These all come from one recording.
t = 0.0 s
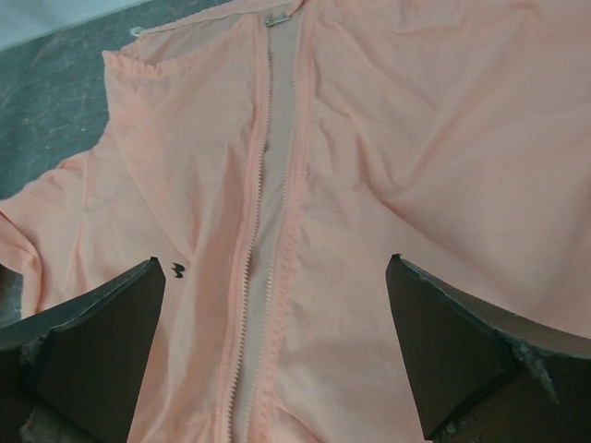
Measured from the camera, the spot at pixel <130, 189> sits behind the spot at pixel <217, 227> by 2.5in.
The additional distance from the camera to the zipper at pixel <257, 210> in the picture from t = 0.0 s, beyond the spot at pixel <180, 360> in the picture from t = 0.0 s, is 2.0in.
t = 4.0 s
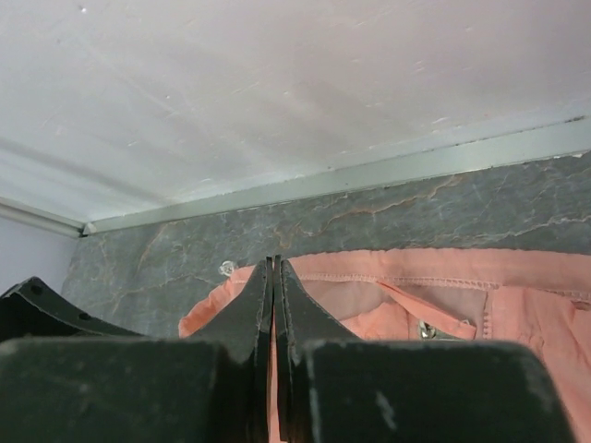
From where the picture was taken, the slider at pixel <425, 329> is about 8.6in away.
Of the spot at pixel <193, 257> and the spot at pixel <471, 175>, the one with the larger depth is the spot at pixel <193, 257>.
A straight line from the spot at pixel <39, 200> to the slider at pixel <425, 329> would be 26.0in long.
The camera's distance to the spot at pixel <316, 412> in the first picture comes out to 10.3in.
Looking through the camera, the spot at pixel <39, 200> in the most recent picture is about 25.3in away.
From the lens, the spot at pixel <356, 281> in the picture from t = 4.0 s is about 10.4in away.
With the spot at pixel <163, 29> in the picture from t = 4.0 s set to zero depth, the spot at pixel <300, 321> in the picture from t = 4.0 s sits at -5.0in.
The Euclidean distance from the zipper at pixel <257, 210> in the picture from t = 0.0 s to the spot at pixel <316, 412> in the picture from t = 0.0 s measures 6.6in.
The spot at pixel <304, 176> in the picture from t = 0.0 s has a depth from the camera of 13.6in.
